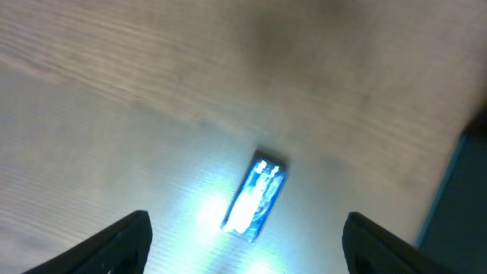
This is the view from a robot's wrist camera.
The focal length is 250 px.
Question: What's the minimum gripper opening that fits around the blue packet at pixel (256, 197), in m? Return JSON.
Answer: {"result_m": 0.038}

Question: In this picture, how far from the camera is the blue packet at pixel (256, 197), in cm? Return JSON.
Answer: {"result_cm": 24.5}

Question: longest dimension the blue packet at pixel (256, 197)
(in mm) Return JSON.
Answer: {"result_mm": 86}

